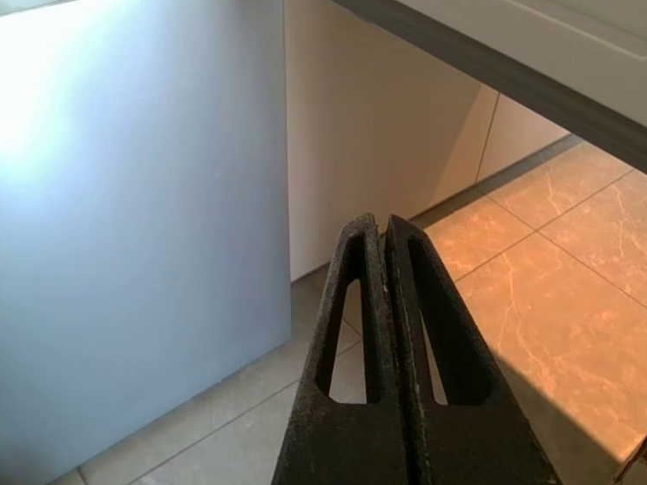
**What's the range from the camera to point (603,259)? Give it in centimeters.**
~140.7 cm

**What depth does the camera see point (616,57) at? Give it in centimeters.**
~33.9 cm

**In this photo, does point (225,23) lie less than 100 cm from the point the shot was taken from? Answer yes or no.**
Yes

**Which of point (106,37) and point (485,276) is the camera farther from?**
Point (485,276)

**Work out how far point (596,20) is from the camera's viewpoint. Give it in centimeters.**
~34.0 cm

**what's the real distance point (106,37) to point (225,23)
Give it in centimeters.**
~14.3 cm

**Report the depth value at point (169,405). Give it in centimeters.**
~105.3 cm

